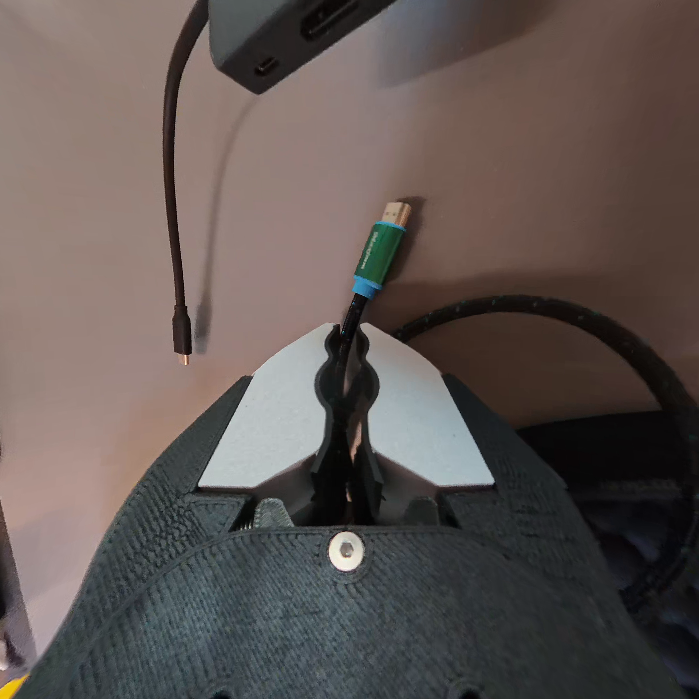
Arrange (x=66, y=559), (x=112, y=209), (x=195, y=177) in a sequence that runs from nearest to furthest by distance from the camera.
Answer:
(x=195, y=177) → (x=112, y=209) → (x=66, y=559)

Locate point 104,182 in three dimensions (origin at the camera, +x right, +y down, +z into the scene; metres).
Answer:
(-0.164, -0.111, 0.196)

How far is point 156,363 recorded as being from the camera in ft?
0.647

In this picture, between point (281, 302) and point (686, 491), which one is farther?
point (281, 302)

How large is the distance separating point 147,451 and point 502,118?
11.02 inches

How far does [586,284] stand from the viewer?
0.114 metres

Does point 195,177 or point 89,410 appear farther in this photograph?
point 89,410

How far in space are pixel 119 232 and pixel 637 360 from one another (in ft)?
0.944

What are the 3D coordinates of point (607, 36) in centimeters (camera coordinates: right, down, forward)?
(9.2, -11.2, 10.5)

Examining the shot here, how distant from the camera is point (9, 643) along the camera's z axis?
0.310 meters

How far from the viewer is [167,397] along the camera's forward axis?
0.646 feet

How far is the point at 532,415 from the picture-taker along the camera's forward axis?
125 mm

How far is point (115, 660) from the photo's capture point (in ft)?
0.128

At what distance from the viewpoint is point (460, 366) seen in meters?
0.133

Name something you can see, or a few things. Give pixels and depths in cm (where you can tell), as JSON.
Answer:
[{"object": "plain grey-brown tabletop", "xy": [492, 132], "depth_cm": 12.0}, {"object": "black braided hdmi cable", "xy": [350, 318]}]

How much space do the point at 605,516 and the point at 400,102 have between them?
7.20 inches

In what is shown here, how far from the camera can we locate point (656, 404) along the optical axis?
11.1 centimetres

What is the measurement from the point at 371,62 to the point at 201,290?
14.4 cm
